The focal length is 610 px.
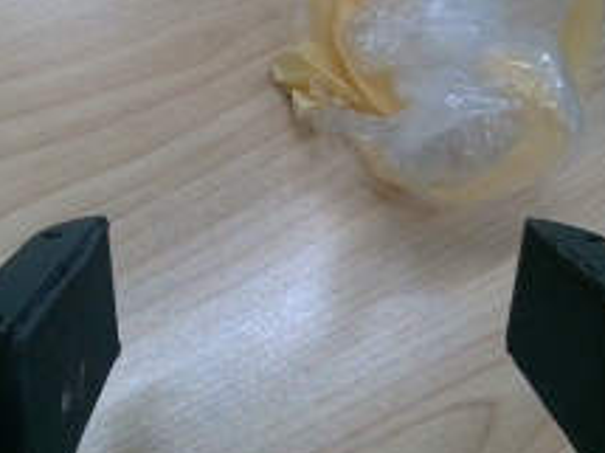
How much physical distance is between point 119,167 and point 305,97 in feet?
0.178

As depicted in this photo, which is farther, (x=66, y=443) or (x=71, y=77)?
(x=71, y=77)

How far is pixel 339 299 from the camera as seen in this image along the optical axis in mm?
146

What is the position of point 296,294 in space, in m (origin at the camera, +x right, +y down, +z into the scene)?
(-0.001, 0.016, 0.145)

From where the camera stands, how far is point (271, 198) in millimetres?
159

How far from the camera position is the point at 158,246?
0.147 metres

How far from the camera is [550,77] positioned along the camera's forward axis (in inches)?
5.70

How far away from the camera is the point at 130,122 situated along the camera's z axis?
0.545ft

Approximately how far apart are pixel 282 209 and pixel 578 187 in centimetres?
8.5

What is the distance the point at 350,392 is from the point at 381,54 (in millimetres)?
86

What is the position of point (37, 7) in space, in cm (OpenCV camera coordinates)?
(-8.0, -6.6, 18.4)

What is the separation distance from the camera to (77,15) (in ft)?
0.605

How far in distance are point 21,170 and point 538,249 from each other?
123 mm

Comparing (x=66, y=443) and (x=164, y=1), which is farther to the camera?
(x=164, y=1)

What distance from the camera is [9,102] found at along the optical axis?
16.3cm

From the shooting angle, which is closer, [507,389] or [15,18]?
[507,389]

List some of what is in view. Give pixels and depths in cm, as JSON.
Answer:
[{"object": "crumpled plastic wrapper", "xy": [446, 63], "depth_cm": 15.1}]

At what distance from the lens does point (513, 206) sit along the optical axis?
169mm
